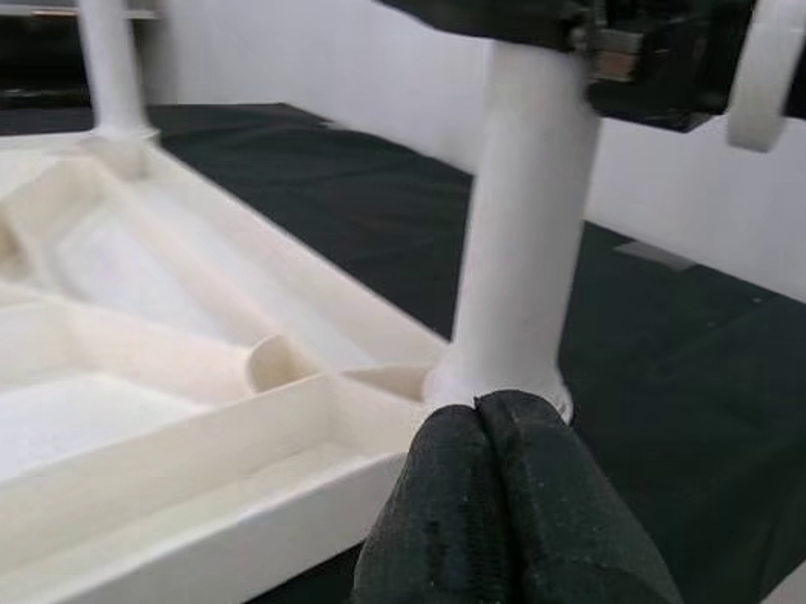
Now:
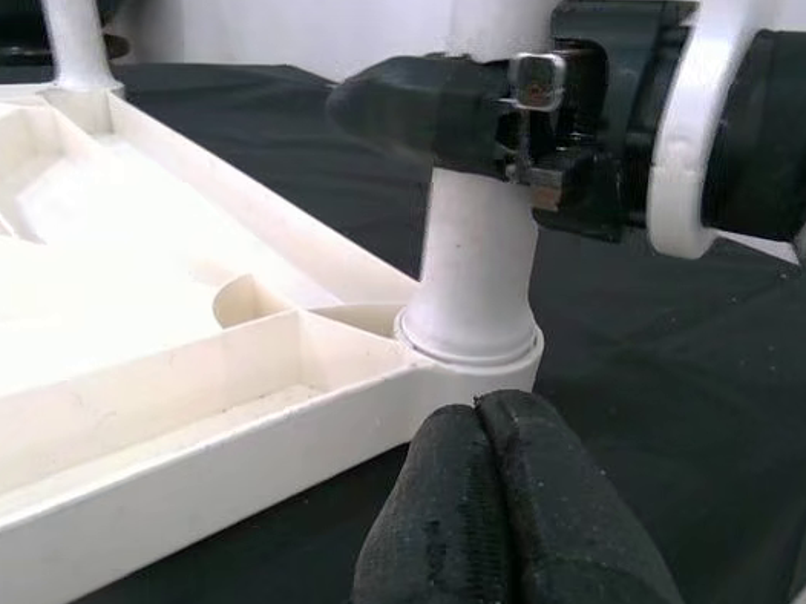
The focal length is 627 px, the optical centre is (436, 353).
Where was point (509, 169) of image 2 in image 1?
moved
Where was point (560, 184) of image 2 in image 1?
moved
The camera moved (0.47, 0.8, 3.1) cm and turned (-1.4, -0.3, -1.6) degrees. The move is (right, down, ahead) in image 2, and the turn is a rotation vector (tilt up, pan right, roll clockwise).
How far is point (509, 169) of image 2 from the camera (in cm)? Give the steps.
Same point in image 1: it moved, so can't triangulate
Depth: about 16.6 cm
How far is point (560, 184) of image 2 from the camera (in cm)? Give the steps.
Same point in image 1: it moved, so can't triangulate
Depth: about 15.8 cm
